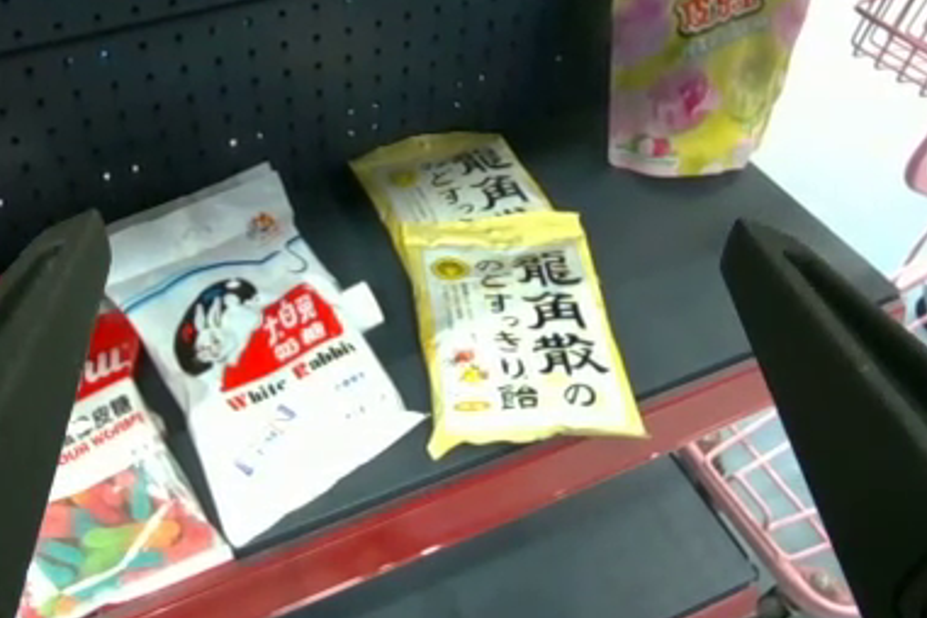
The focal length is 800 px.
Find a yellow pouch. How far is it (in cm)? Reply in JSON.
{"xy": [526, 373], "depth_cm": 49.8}
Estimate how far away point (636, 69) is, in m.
0.616
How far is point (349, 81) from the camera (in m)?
0.609
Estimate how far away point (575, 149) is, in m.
0.673
